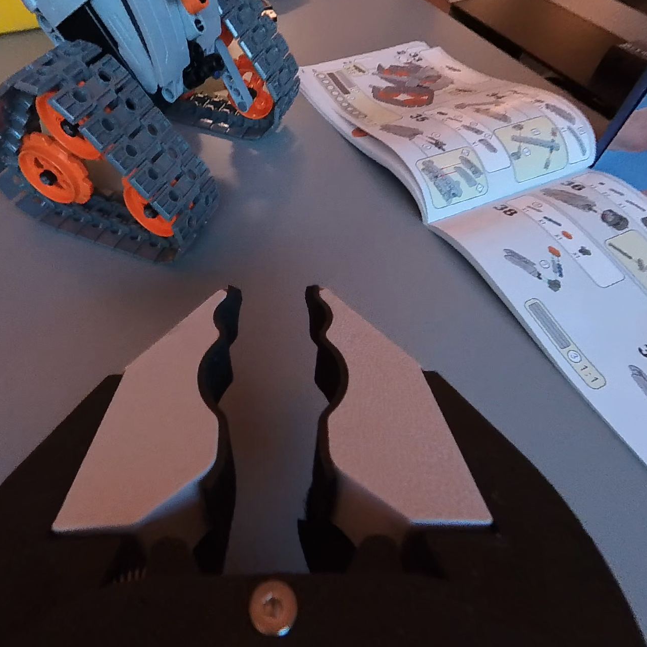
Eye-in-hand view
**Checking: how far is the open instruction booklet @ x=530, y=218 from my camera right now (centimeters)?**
23.7 cm

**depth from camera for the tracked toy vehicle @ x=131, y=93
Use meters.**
0.161 m

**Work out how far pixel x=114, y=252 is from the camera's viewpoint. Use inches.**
8.0 in

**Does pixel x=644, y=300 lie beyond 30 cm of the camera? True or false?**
false

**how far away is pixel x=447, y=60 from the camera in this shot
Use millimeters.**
343 mm

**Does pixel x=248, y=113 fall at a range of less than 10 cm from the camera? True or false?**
false

